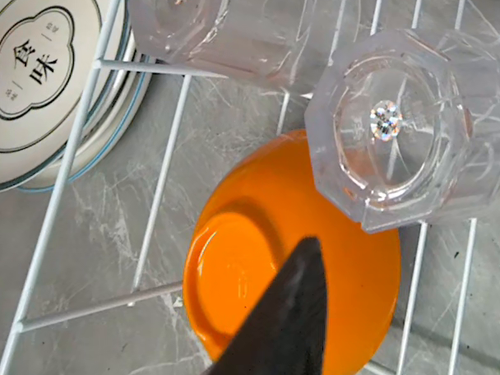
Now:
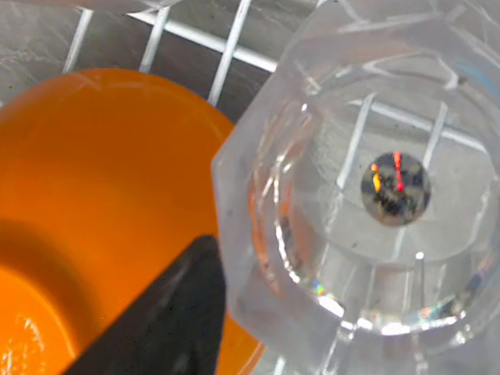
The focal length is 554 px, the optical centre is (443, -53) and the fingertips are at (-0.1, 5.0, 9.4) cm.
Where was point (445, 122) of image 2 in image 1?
[408, 83]
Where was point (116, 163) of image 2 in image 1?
[296, 170]
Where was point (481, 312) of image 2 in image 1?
[426, 175]
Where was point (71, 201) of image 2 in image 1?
[275, 188]
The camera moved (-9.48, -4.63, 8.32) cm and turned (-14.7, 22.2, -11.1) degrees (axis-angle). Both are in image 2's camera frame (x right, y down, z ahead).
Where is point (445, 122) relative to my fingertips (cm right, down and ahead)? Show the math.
In image 1: (408, 83)
Lens distortion: small
With the camera's turn undone = (408, 83) rotated by (14.7, -22.2, 11.1) degrees = (165, -88)
Shift in x = 165 − 445 = -280 px
Pixels from centre = 165 − 443 = -278 px
Depth = (focal length × move right − pixels from centre × move ahead) ÷ shift = (554 × (-9.48) − (-278) × 8.32) ÷ (-280) = (-5251.92 − (-2312.96)) ÷ (-280) = -2938.96 ÷ (-280) = 10.5 cm
Right of the camera ≈ 0.0 cm
Down from the camera ≈ 3.1 cm
Offset = (right, down, depth) − fingertips = (0.0, 3.1, 10.5) − (-0.1, 5.0, 9.4) = (0.1, -1.9, 1.1) cm
Would closing now pinch that exact spot? no
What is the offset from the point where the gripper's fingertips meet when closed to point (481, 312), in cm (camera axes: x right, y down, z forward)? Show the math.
In image 1: (426, 175)
Lens distortion: small
With the camera's turn undone = (426, 175) rotated by (14.7, -22.2, 11.1) degrees = (173, 6)
Shift in x = 173 − 481 = -308 px
Pixels from centre = 173 − 443 = -270 px
Depth = (focal length × move right − pixels from centre × move ahead) ÷ shift = (554 × (-9.48) − (-270) × 8.32) ÷ (-308) = (-5251.92 − (-2246.4)) ÷ (-308) = -3005.52 ÷ (-308) = 9.8 cm
Right of the camera ≈ 0.7 cm
Down from the camera ≈ 6.0 cm
Offset = (right, down, depth) − fingertips = (0.7, 6.0, 9.8) − (-0.1, 5.0, 9.4) = (0.8, 1.0, 0.4) cm
Would closing now pinch that exact spot? yes
